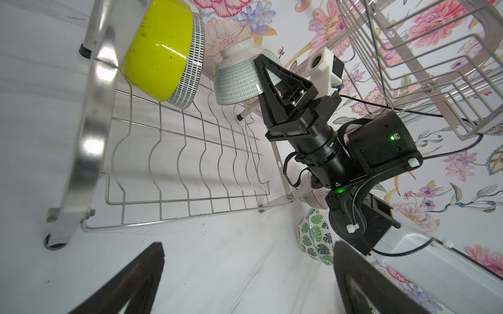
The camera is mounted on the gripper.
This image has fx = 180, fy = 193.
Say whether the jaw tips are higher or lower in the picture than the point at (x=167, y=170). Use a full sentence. In the picture, the jaw tips appear lower than the point at (x=167, y=170).
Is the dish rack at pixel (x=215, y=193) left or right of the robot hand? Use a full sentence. Relative to the end effector, the dish rack at pixel (x=215, y=193) falls on the left.
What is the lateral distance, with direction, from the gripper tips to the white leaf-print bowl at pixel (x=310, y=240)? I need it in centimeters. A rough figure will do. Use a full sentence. The TCP must translate sideways to align with the white leaf-print bowl at pixel (x=310, y=240), by 14 centimeters right.
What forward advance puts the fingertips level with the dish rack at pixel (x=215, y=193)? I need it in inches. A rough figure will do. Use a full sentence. Measured along the approach axis, the fingertips are short of the dish rack at pixel (x=215, y=193) by 8 inches.
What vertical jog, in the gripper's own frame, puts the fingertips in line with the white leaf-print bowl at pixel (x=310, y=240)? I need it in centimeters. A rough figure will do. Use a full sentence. The up/down move of the end effector in its own frame that lines it up with the white leaf-print bowl at pixel (x=310, y=240) is 26 centimeters down.
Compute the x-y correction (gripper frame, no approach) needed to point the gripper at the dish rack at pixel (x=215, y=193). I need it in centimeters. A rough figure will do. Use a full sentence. The sideways and vertical offset from the gripper's axis to the dish rack at pixel (x=215, y=193) is 6 centimeters left and 11 centimeters down.
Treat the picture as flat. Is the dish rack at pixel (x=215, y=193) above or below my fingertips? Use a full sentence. The dish rack at pixel (x=215, y=193) appears above the fingertips in the picture.
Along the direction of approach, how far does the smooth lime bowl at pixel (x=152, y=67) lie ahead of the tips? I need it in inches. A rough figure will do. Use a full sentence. Projected onto the approach axis, the distance from the fingertips to the smooth lime bowl at pixel (x=152, y=67) comes to 5 inches.
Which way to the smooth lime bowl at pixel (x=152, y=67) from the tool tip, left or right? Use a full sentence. Relative to my fingers, the smooth lime bowl at pixel (x=152, y=67) is on my left.
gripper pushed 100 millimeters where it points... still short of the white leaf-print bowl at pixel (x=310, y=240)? yes
